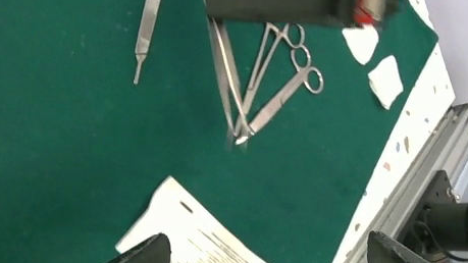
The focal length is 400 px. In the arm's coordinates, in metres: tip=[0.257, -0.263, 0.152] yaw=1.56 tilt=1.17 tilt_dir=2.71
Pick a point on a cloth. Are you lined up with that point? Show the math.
Cloth: pixel (67, 148)
Spot straight below the gripper: (118, 236)
Offset right in the image: about -0.034 m
Offset up in the image: about 0.050 m
Image right, in the arm's axes = (cos(yaw), sin(yaw)) = (cos(1.56), sin(1.56)) = (0.011, 1.000)
Image up, in the arm's axes = (-sin(yaw), cos(yaw)) = (-1.000, 0.011)
Move = offset right * image right + offset up * image up = -0.034 * (0.011, 1.000) + 0.050 * (-1.000, 0.011) = (-0.050, -0.033) m
Target = tip + move = (0.257, -0.263) + (-0.050, -0.033) = (0.207, -0.296) m
Length of the move = sqrt((-0.050)^2 + (-0.033)^2) = 0.060 m
Lined up (within 0.02 m)? 0.060 >= 0.02, so no
